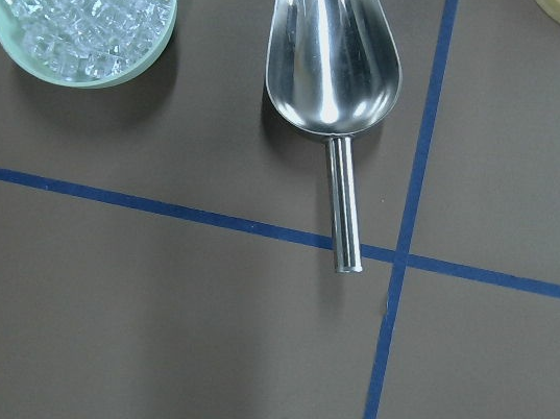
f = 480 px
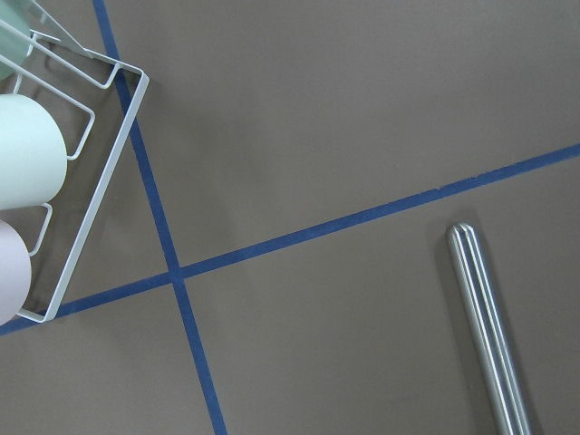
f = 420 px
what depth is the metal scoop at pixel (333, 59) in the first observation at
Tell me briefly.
About 0.362 metres.

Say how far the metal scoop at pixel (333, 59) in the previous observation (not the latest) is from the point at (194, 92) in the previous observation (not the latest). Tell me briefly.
0.113 metres

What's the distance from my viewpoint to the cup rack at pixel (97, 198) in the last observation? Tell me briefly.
0.359 metres from the camera.

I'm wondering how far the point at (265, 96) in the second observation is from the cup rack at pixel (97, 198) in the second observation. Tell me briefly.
It's about 0.168 metres.

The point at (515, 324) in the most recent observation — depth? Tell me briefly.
It's about 0.348 metres away.

